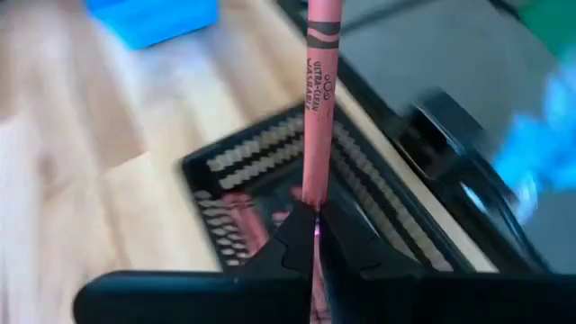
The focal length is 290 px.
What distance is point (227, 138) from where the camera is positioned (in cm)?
19.0

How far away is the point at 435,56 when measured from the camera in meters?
0.290

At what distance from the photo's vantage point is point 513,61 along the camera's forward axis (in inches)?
11.19

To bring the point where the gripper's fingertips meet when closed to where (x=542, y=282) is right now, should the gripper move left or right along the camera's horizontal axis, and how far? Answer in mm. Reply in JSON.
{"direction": "right", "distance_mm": 20}

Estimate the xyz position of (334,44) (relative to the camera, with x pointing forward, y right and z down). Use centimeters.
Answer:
(7.6, 1.2, -3.1)

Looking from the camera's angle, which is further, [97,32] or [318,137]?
[97,32]

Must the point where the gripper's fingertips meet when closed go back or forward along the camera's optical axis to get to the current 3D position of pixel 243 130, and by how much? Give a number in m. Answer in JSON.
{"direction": "forward", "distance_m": 0.082}

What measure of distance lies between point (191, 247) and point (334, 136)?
131 mm

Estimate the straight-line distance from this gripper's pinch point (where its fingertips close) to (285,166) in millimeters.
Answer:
122

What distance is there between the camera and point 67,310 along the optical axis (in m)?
0.195

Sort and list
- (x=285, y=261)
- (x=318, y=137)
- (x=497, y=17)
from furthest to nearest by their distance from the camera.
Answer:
(x=497, y=17), (x=318, y=137), (x=285, y=261)

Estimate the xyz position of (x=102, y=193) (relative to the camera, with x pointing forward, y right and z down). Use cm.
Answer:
(23.3, -15.1, 2.3)

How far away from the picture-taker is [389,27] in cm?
31.0

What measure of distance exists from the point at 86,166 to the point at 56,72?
0.128m

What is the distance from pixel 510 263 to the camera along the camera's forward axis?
19.8 cm

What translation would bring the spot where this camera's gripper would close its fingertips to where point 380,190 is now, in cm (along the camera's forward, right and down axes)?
(7.8, 4.8, -0.2)

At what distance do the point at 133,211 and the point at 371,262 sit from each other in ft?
0.705

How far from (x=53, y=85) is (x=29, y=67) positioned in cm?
4.3

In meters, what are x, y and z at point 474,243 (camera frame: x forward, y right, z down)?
(0.205, 0.131, 0.056)

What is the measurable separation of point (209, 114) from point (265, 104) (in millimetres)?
52

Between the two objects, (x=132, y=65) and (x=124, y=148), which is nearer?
(x=124, y=148)

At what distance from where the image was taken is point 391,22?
1.030ft

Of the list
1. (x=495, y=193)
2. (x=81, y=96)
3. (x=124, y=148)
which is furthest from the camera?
(x=81, y=96)

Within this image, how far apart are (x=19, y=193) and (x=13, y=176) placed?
1.9 cm

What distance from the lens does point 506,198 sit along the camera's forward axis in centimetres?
18.3

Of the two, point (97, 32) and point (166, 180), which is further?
point (97, 32)

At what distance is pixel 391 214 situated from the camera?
18.7 centimetres
